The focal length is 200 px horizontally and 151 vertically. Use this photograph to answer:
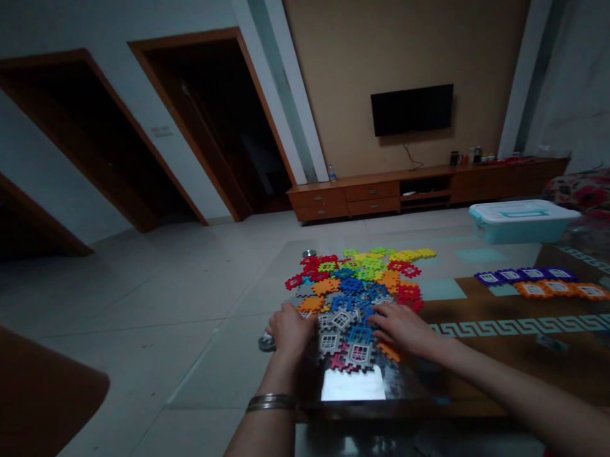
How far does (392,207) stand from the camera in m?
1.837

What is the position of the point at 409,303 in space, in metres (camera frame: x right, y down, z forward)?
(0.237, 0.228, 0.423)

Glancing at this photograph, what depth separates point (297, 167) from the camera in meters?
2.139

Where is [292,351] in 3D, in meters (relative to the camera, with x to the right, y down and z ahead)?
(-0.016, 0.252, 0.331)

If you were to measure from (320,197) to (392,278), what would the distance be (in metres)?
1.499

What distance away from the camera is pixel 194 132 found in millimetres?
2238

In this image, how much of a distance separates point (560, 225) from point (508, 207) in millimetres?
153

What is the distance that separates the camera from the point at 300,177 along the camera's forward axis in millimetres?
2210

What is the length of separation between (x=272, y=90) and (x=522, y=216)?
6.918 feet

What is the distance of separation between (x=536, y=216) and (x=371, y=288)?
0.581 m

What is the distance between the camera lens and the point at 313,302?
19.68 inches

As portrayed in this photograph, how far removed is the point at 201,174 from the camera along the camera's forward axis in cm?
255.9

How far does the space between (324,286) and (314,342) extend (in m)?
0.173

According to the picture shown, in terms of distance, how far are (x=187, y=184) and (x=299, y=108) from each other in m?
1.737

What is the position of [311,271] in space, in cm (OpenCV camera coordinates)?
(2.3, 17.3, 63.5)

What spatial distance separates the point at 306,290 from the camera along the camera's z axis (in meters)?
0.549

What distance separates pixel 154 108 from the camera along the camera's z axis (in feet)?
7.193

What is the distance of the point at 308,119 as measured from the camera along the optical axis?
1837 millimetres
